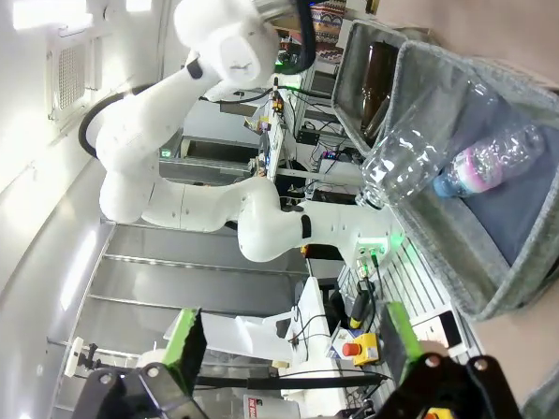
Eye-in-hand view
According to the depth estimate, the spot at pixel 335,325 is 1.00 metres from the camera.
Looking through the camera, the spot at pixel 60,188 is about 2.35 metres away.
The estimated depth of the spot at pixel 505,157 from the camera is 0.29 metres.
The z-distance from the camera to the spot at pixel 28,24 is 1.48 metres.
